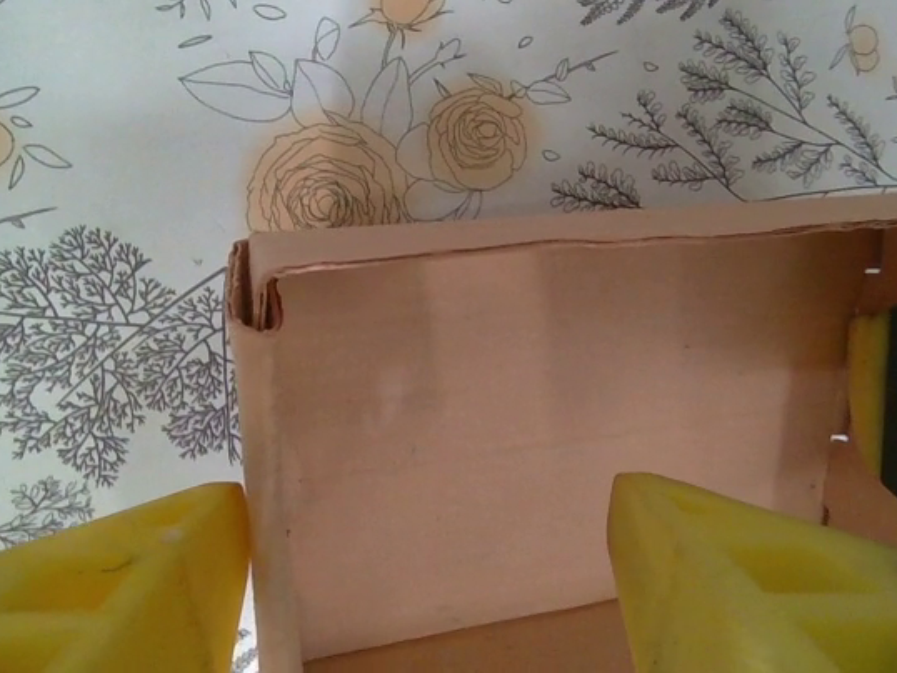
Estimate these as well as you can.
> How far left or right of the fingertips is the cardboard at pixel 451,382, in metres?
0.006 meters right
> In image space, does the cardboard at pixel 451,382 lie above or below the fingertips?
above
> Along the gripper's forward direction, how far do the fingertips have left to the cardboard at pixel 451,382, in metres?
roughly 0.054 meters
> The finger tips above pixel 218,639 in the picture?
yes
